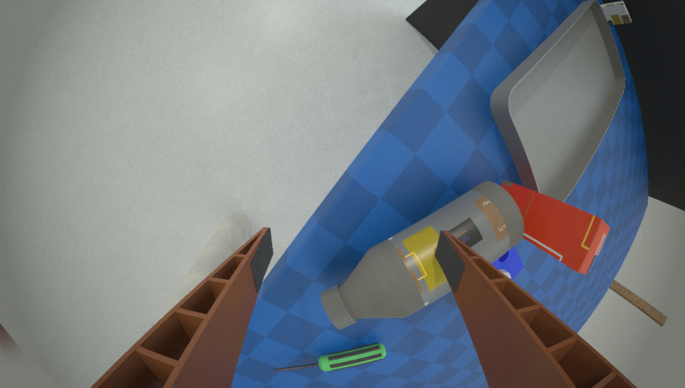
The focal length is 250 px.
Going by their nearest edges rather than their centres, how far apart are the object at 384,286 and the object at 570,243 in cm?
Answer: 0.6
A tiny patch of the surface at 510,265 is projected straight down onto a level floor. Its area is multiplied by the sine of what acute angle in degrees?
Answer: 89
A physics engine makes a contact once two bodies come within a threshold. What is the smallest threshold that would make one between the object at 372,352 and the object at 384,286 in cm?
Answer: 6.6
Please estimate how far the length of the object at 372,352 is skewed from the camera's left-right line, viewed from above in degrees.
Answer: 9
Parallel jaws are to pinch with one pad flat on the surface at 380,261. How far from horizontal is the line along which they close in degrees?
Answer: 18
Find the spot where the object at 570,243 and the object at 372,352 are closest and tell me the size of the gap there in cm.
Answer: 15.4
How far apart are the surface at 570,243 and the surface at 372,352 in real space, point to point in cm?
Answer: 18.9
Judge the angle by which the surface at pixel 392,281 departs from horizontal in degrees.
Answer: 40
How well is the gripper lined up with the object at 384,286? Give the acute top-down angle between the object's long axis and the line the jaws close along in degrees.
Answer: 28
